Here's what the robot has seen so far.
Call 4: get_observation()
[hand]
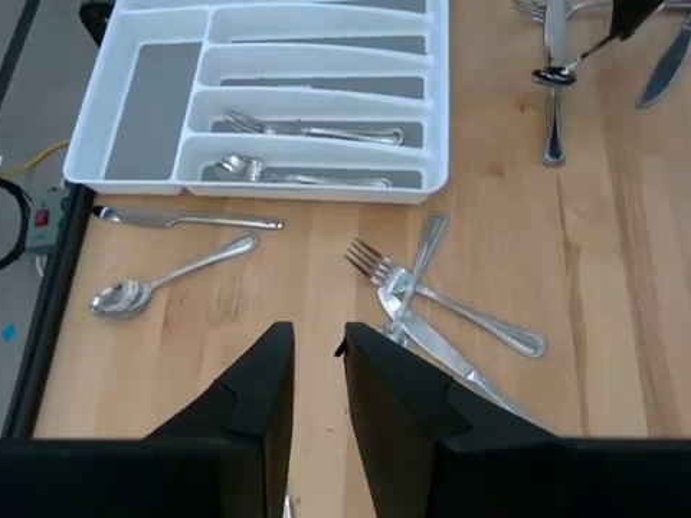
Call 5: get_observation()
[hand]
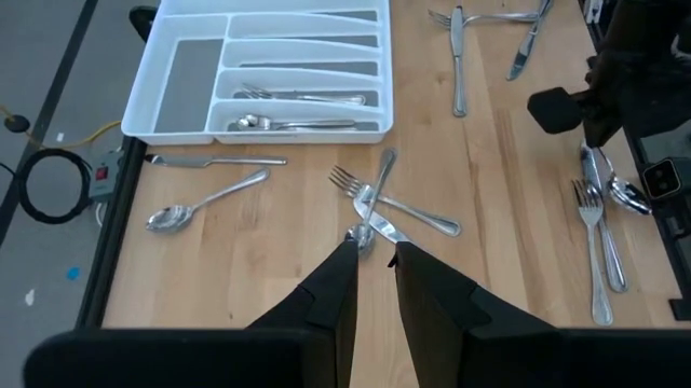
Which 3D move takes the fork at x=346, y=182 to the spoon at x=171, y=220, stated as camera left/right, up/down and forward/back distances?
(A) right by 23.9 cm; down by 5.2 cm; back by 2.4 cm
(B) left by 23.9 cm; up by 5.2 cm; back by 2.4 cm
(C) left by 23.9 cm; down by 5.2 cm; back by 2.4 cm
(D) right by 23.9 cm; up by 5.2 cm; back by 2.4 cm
C

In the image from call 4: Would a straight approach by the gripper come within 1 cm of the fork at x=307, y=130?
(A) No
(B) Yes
A

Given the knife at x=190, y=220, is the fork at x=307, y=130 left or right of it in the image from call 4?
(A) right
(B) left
A

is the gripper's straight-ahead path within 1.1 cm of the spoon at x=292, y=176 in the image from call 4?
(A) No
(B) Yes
A

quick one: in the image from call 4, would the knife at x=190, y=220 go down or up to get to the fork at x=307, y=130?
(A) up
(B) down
A

